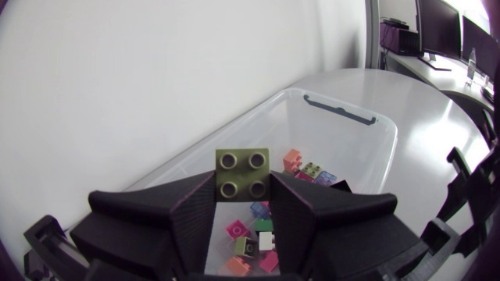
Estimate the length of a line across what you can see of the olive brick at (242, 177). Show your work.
Real size ≈ 3.1 cm
Edge pixels: (242, 148), (242, 201)
Size in pixels = 201 − 148 = 53 px
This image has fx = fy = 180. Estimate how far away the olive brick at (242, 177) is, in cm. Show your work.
Depth = focal length × real size ÷ size in pixels = 180 × 3.1 ÷ 53 = 10.5 cm
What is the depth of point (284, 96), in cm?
27.4
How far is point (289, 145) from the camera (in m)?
0.321
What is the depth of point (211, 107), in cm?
51.1
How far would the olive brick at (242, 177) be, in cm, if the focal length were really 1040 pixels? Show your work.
Depth = focal length × real size ÷ size in pixels = 1040 × 3.1 ÷ 53 = 60.8 cm
